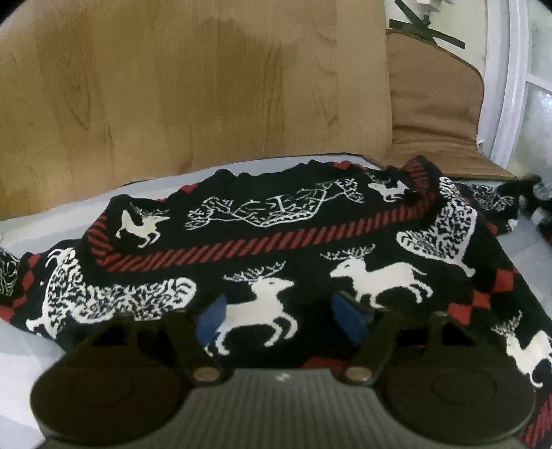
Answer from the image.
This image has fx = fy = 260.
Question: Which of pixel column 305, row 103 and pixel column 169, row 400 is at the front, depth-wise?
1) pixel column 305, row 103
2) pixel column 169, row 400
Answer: 2)

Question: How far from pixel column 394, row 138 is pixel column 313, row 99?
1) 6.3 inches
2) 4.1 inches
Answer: 1)

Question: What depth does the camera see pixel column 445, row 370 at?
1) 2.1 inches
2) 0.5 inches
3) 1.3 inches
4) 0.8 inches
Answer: 1)

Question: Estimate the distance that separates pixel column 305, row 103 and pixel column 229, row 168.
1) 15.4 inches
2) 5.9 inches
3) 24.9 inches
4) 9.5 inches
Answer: 2)

